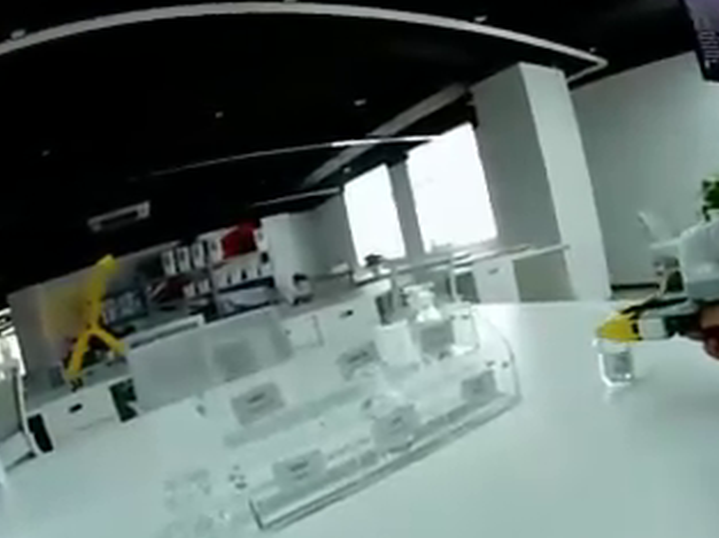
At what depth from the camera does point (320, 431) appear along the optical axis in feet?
1.452

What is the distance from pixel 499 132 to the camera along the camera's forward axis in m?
4.730

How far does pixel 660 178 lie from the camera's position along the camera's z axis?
4.471 meters

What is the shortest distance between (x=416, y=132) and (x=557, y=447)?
5.666 m

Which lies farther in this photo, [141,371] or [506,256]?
[506,256]

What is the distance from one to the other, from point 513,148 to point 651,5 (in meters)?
2.033

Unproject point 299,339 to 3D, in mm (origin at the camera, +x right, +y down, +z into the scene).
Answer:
(-334, 378, 2659)

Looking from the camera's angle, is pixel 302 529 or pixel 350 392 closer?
pixel 302 529

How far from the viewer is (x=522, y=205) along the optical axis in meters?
4.625

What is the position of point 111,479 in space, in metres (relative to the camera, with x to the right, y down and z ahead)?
(-0.400, 0.296, 0.631)

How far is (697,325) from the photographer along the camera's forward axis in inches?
15.07

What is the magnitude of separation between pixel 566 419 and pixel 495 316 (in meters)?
0.702

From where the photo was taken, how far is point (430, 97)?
17.143ft

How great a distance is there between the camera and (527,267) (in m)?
4.527

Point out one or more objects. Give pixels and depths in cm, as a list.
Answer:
- white table [621, 490]: 28.7 cm

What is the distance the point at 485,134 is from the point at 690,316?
4.838 metres

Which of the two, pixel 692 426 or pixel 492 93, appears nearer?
pixel 692 426

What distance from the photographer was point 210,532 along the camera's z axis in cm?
23.1
